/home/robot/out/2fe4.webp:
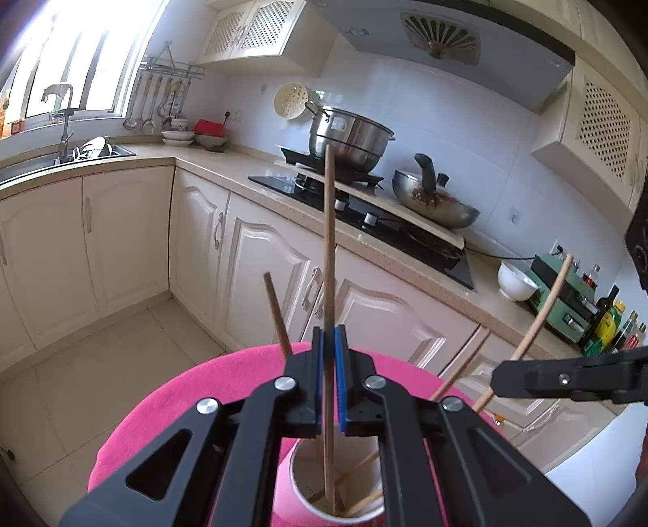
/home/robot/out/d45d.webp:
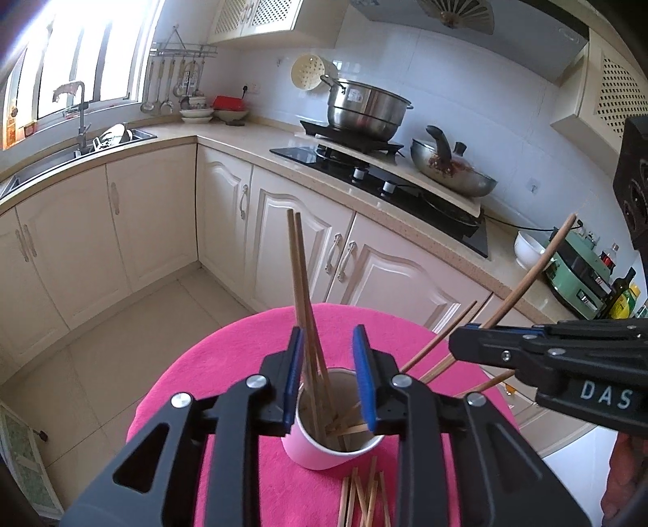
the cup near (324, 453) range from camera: 148 mm
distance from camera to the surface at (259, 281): 1022 mm
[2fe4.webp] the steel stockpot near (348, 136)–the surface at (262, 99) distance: 891 mm
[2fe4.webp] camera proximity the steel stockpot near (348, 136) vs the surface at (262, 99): The steel stockpot near (348, 136)
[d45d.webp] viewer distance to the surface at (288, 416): 69 mm
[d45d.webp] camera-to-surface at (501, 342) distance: 101 mm
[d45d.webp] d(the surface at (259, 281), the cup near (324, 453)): 922 mm
